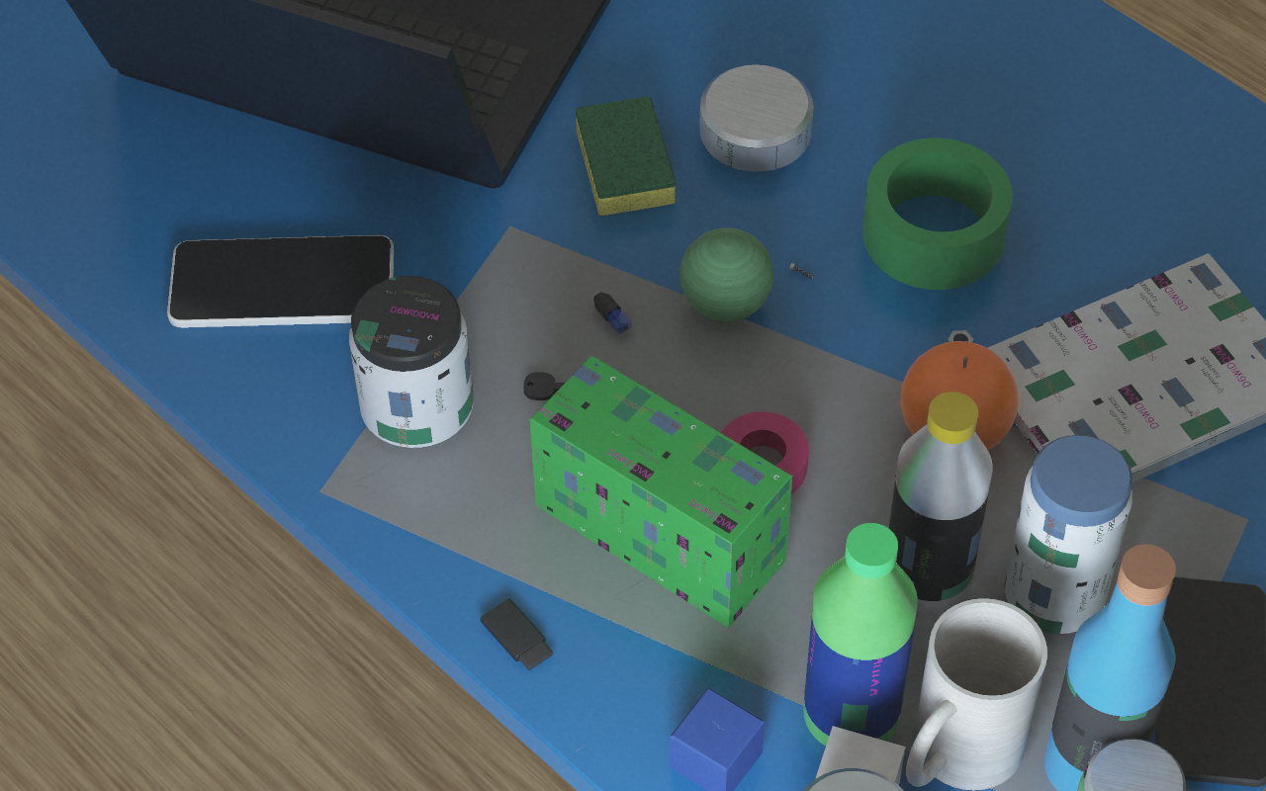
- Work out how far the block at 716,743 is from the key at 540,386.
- That's roughly 33 cm.
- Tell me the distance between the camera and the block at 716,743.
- Maybe 156 cm.
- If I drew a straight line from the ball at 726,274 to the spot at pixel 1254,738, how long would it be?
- Around 47 cm.
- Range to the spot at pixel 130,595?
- 279 cm or so.
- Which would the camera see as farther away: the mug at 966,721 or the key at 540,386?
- It's the key.
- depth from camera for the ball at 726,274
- The depth is 176 cm.
